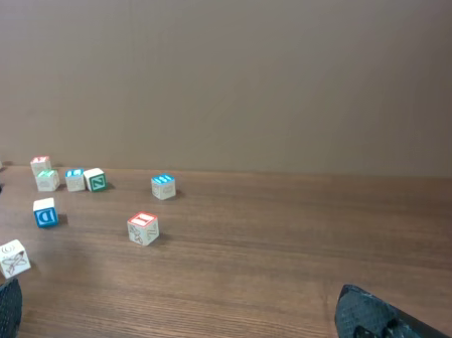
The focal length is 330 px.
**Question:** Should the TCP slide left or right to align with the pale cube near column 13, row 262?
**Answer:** Easy: left.

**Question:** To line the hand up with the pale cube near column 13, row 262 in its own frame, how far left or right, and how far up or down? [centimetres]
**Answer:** Move the gripper 19.4 cm left and 17.3 cm down.

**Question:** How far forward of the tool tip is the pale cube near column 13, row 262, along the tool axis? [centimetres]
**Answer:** Something like 23.1 cm.

